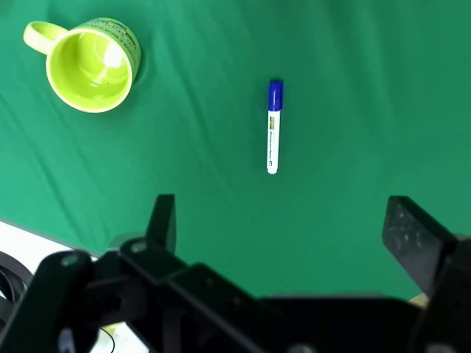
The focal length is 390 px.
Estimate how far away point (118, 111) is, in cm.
51.9
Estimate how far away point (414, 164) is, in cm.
58.1
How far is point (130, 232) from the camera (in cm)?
61.3
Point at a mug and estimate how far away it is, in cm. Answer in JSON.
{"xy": [92, 52], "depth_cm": 47.5}
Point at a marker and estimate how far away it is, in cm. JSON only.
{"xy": [277, 84], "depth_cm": 49.8}
